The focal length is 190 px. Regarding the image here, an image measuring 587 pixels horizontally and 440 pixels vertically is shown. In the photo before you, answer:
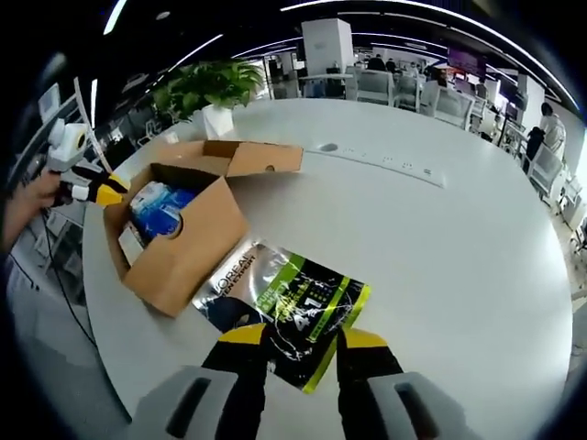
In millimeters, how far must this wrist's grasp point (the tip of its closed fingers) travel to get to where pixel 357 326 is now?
60

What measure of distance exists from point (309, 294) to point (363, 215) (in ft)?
0.43

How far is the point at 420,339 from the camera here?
14.1 centimetres

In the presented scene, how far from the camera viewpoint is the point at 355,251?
21.6 centimetres

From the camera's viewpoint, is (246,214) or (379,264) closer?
(379,264)

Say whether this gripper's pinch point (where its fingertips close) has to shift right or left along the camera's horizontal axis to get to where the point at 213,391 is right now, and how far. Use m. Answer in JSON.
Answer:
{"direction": "left", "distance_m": 0.042}

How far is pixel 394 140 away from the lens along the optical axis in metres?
0.40

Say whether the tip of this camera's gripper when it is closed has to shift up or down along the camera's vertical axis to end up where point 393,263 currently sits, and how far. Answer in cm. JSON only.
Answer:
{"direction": "up", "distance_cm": 2.5}

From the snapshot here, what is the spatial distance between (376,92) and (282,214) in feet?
7.54

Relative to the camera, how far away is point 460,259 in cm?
18.4

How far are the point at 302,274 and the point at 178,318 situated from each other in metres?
0.16

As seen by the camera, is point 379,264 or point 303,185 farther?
point 303,185

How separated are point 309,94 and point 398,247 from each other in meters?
4.51

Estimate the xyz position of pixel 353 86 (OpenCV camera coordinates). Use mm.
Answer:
(615, -1795, 1737)

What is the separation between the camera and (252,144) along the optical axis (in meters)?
0.19

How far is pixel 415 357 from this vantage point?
0.13m

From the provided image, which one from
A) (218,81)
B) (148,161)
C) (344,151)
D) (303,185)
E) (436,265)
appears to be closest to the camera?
(436,265)

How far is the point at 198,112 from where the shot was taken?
47.2 cm

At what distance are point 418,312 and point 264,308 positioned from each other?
0.16m

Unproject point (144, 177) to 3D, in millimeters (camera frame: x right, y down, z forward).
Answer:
(-338, -128, 299)

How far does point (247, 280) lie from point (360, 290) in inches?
4.75

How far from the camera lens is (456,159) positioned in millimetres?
338

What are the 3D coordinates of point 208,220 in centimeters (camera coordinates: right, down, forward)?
(-9.9, -1.7, 18.8)

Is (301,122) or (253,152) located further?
(301,122)

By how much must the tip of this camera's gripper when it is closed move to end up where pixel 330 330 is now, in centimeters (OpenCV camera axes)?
(1.5, 2.9, 3.1)

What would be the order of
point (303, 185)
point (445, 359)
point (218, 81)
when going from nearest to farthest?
point (445, 359) < point (303, 185) < point (218, 81)

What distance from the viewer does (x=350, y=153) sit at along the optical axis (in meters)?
0.36
